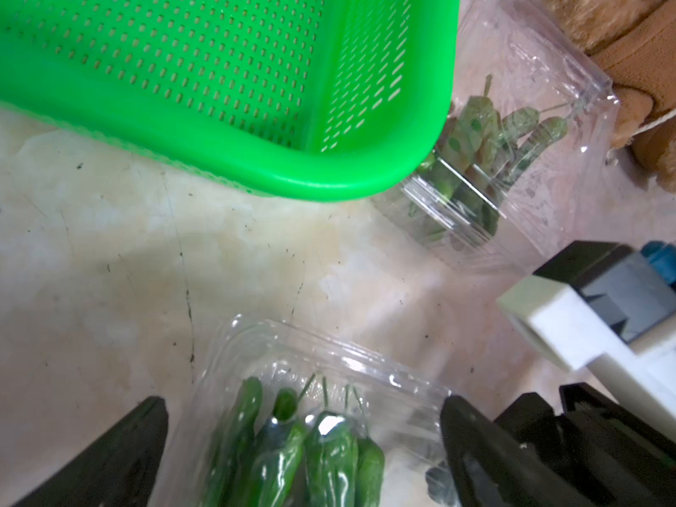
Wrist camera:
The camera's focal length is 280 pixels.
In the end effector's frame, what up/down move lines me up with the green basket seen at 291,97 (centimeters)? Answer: 8.8 up
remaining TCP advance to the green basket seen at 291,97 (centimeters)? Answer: 16.7
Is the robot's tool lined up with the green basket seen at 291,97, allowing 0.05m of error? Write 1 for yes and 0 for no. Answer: 0
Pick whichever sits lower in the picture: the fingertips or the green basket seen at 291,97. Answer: the fingertips
